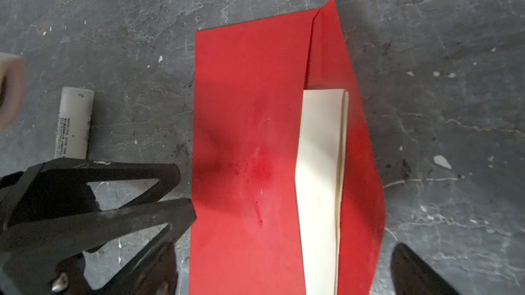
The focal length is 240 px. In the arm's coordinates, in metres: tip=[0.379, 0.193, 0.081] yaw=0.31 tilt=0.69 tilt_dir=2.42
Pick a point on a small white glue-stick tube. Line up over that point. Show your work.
Small white glue-stick tube: pixel (76, 99)
Spot straight below the gripper: (320, 212)
Gap right in the picture ≈ -0.244 m
Gap up in the picture ≈ 0.083 m
Picture right, in the arm's axes = (cos(yaw), sin(yaw)) = (cos(0.31), sin(0.31)) = (0.952, 0.305)
Picture up, in the arm's axes = (-sin(yaw), cos(yaw)) = (-0.305, 0.952)
Move = gap right * picture right + gap up * picture up = -0.244 * (0.952, 0.305) + 0.083 * (-0.305, 0.952) = (-0.258, 0.005) m
Target = tip + move = (0.379, 0.193) + (-0.258, 0.005) = (0.121, 0.198) m
Length of the move = sqrt((-0.258)^2 + 0.005^2) = 0.258 m
Lined up already (within 0.02 m)? 0.258 >= 0.02, so no
